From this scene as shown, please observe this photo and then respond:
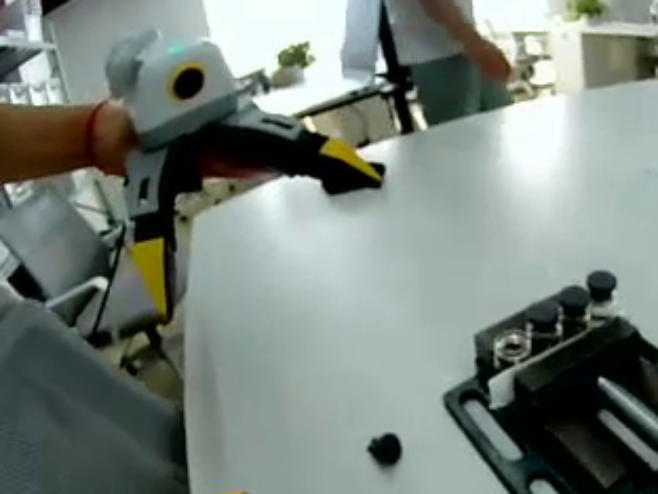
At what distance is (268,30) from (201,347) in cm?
409.3

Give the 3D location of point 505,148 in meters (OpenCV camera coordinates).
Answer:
(0.264, -0.157, 0.644)

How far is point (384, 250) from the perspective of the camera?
465 millimetres

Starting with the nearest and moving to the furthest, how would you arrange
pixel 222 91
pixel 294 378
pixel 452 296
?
pixel 222 91 < pixel 294 378 < pixel 452 296

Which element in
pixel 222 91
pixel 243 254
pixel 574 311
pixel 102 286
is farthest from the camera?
pixel 102 286

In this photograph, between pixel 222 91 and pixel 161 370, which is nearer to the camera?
pixel 222 91

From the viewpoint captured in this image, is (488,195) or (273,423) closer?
(273,423)

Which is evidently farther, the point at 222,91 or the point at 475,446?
the point at 222,91

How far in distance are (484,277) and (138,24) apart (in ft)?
14.133

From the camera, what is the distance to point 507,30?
3.933m

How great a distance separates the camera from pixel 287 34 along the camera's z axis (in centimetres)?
393.3

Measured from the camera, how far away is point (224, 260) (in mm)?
575

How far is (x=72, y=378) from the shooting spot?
0.930 ft

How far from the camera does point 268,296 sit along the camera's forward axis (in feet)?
1.499

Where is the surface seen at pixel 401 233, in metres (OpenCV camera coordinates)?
(0.079, -0.015, 0.488)

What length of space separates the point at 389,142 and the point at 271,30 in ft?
11.889

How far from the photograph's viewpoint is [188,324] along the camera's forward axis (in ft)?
1.507

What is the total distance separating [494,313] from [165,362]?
161.8cm

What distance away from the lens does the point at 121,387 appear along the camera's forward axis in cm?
31.5

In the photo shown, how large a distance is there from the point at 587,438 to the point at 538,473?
3.4 centimetres

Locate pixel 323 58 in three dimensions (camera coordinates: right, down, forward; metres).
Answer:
(-0.125, -1.816, 4.084)

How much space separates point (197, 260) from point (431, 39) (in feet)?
2.870

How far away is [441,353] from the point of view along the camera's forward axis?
305 millimetres
